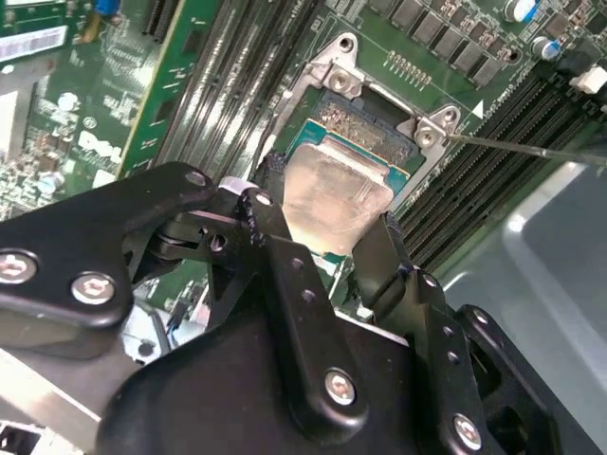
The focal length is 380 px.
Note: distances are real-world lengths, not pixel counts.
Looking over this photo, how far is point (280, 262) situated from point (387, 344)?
1.25 inches

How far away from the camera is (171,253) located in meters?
0.10

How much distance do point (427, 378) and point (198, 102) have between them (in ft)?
0.46

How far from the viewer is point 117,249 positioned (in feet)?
0.23

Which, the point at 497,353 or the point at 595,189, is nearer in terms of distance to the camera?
the point at 497,353

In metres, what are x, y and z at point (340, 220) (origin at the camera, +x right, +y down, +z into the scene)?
(0.015, -0.002, 0.150)

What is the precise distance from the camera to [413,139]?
17.1 cm

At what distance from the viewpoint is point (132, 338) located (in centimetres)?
27.6

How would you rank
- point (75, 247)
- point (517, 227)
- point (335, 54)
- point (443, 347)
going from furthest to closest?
point (517, 227) → point (335, 54) → point (443, 347) → point (75, 247)

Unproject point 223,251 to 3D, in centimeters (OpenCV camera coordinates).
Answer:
(-2.2, 0.7, 10.6)

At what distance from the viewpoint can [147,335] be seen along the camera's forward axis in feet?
0.90

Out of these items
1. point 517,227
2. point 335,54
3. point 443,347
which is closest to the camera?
point 443,347

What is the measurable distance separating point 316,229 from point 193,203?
0.07m

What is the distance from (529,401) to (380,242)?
0.226ft

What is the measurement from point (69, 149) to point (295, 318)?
16.3cm

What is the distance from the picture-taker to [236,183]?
12.5 centimetres

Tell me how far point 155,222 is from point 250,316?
0.03 meters

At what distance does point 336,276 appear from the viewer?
0.22 metres

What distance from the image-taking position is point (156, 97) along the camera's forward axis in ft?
0.45

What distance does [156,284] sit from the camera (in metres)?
0.23

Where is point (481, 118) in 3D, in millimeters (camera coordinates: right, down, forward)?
(80, -48, 167)

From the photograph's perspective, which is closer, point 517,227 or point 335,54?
point 335,54

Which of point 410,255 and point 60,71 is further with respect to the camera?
point 410,255
